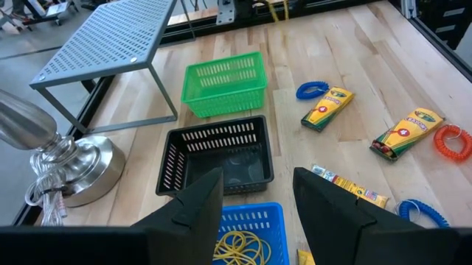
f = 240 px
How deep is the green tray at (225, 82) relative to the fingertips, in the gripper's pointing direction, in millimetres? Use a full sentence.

For the fingertips to be even with the green tray at (225, 82), the arm must advance 411 mm.

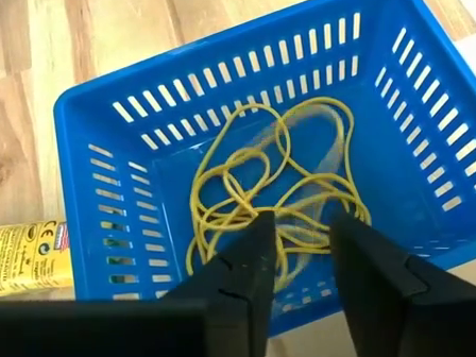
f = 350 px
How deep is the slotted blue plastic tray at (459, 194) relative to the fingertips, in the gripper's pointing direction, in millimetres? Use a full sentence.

For the fingertips to be even with the slotted blue plastic tray at (459, 194), the arm must advance 33 mm.

